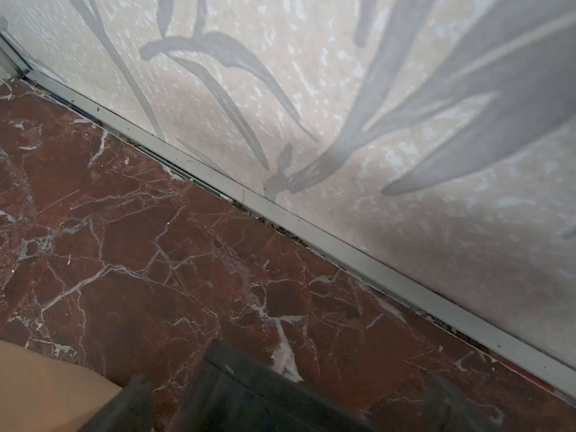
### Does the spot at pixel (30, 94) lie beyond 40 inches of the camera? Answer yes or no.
no

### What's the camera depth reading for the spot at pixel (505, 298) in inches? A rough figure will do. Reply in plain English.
The camera depth at the spot at pixel (505, 298) is 10 inches.

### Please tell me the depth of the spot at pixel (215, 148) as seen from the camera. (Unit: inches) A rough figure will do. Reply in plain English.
The spot at pixel (215, 148) sits 14 inches from the camera.

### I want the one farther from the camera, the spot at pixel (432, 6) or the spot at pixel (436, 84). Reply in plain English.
When the spot at pixel (432, 6) and the spot at pixel (436, 84) are compared by camera distance, the farther is the spot at pixel (436, 84).

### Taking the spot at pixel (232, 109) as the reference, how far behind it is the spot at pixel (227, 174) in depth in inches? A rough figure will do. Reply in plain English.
The front-to-back separation from the spot at pixel (232, 109) back to the spot at pixel (227, 174) is 4 inches.

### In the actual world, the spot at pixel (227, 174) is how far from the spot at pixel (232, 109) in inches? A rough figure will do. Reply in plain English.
Measured point to point, the spot at pixel (227, 174) and the spot at pixel (232, 109) are 5 inches apart.

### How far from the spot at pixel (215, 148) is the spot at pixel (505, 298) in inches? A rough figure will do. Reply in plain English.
The direct distance between the spot at pixel (505, 298) and the spot at pixel (215, 148) works out to 13 inches.

